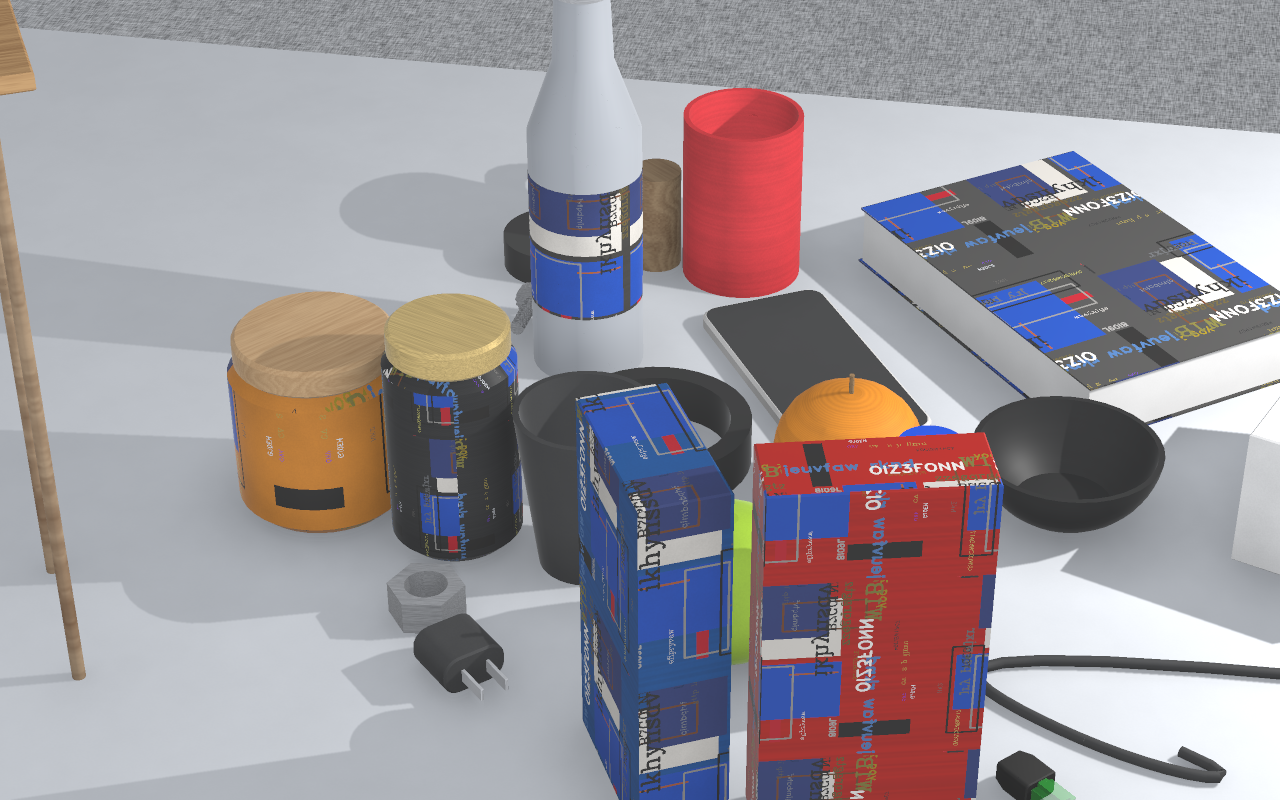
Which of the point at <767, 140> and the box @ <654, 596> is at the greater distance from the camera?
the point at <767, 140>

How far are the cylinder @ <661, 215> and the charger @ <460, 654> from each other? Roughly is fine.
0.4 metres

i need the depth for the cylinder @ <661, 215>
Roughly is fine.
1.4 metres

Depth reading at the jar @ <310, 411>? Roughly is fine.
1.2 metres

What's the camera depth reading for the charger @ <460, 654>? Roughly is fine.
1.1 metres

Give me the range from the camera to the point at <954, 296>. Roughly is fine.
1.4 metres

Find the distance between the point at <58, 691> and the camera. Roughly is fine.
1.1 metres

